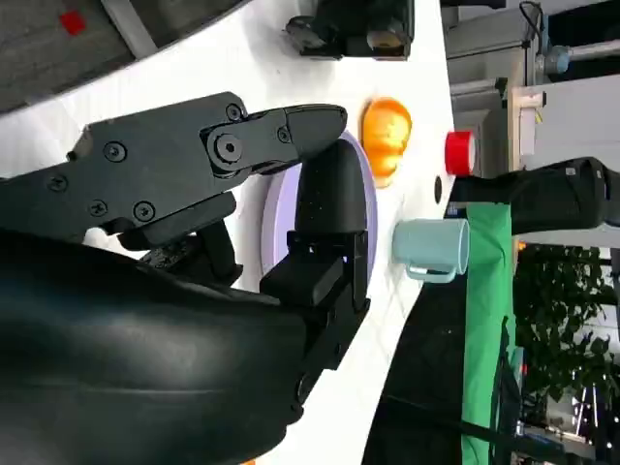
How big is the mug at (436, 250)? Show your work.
Real span ≈ 11.0 cm
Edge pixels: (391, 250), (469, 250)
Span in pixels = 469 − 391 = 78 px
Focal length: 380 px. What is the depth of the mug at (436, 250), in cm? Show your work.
Depth = focal length × real span / span in pixels = 380 × 11.0 / 78 = 53.6 cm
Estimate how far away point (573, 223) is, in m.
1.316
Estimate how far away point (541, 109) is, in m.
1.916
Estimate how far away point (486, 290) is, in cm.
102.5
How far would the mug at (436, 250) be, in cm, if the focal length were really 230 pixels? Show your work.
Depth = focal length × real span / span in pixels = 230 × 11.0 / 78 = 32.4 cm
